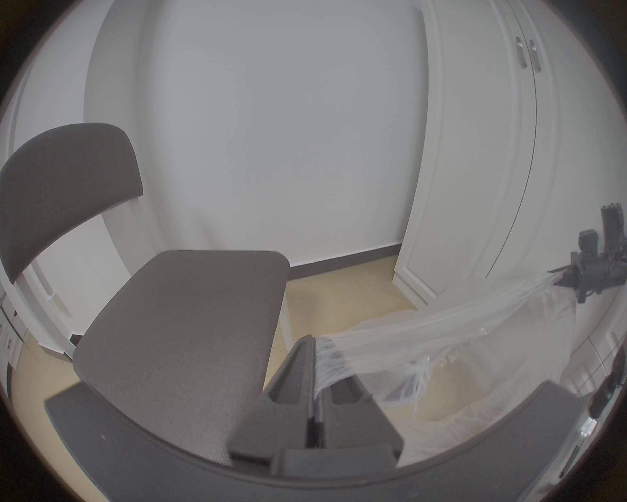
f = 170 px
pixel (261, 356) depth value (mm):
177
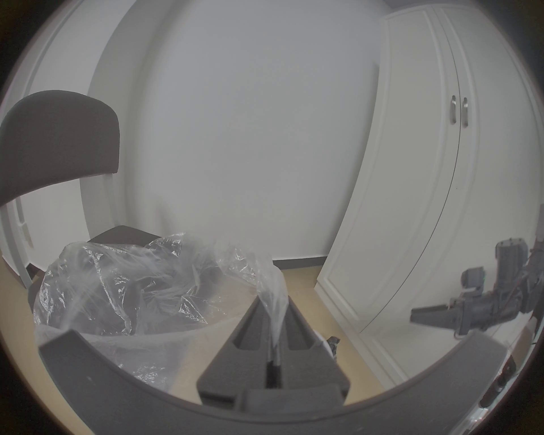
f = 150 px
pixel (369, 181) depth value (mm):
564
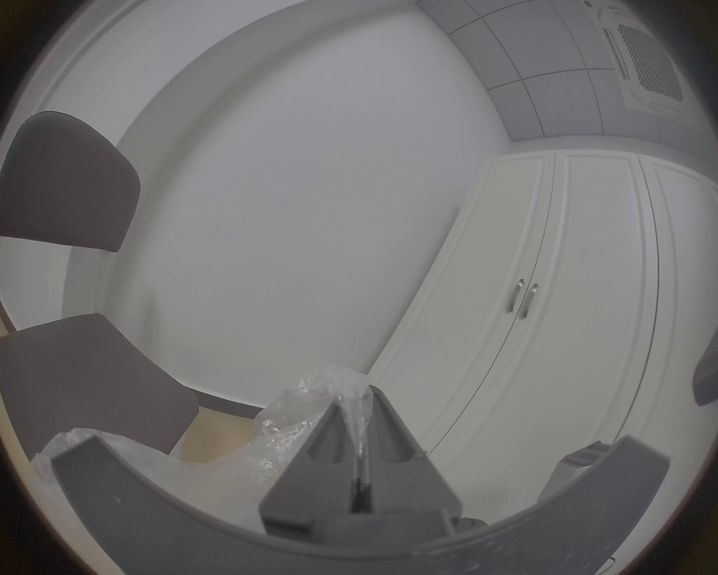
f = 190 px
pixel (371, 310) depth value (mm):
959
